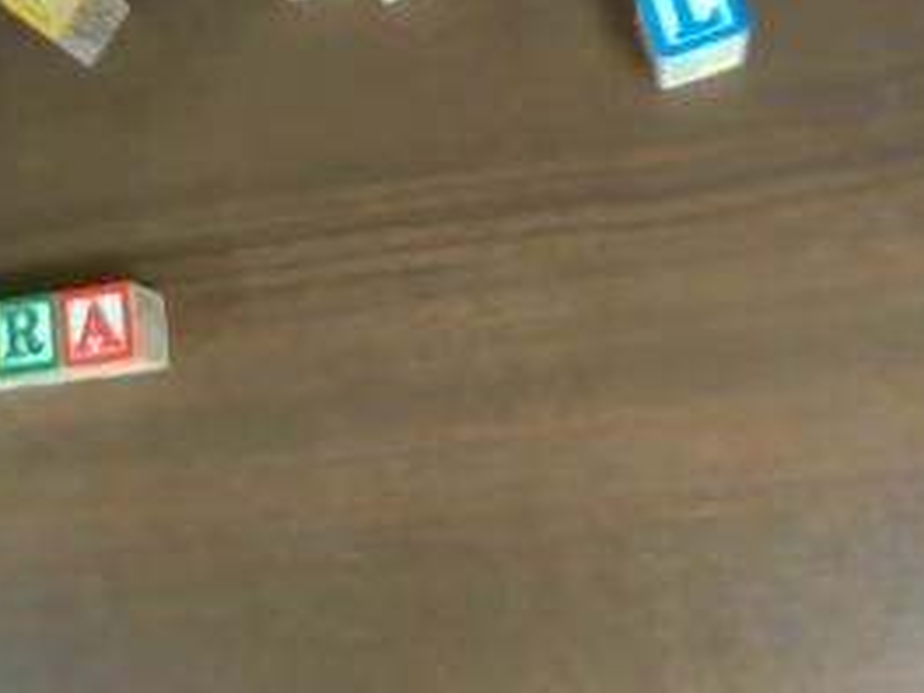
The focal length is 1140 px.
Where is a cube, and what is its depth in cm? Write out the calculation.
Location: (694, 15)
Edges: (641, 38), (744, 3)
Size in pixels = sqrt((744 - 641)^2 + (38 - 3)^2) = 109 px
Physical size ≈ 3.6 cm
Distance from the camera = focal length * physical size / size in pixels = 1140 * 3.6 / 109 = 37.7 cm
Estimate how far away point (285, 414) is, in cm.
44.0
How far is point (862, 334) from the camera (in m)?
0.394
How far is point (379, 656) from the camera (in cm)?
42.4
